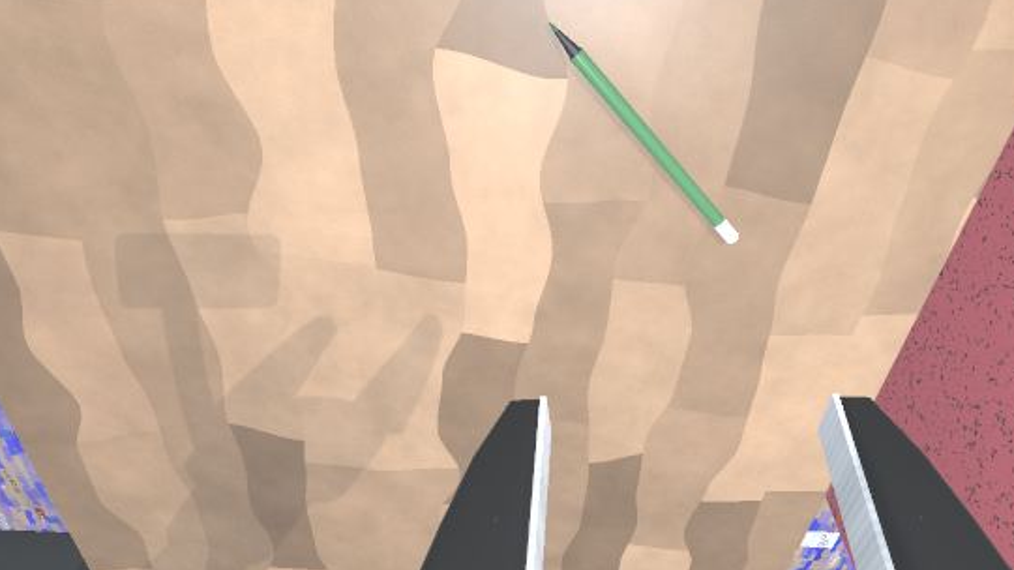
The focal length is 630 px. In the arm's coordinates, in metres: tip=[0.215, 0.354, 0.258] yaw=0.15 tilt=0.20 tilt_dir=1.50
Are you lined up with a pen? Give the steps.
Pen: at (645, 135)
Where the gripper would land: (615, 74)
Offset right in the image ≈ 0.013 m
Offset up in the image ≈ -0.026 m
Image right, in the arm's axes = (cos(yaw), sin(yaw)) = (cos(0.15), sin(0.15)) = (0.989, 0.149)
Image up, in the arm's axes = (-sin(yaw), cos(yaw)) = (-0.149, 0.989)
Move = offset right × image right + offset up × image up = 0.013 × (0.989, 0.149) + (-0.026) × (-0.149, 0.989) = (0.017, -0.024) m
New position = tip + move = (0.215, 0.354) + (0.017, -0.024) = (0.232, 0.330) m
Length of the move = √(0.017² + (-0.024)²) = 0.029 m
Lined up (within 0.02 m)? 0.029 ≥ 0.02, so no
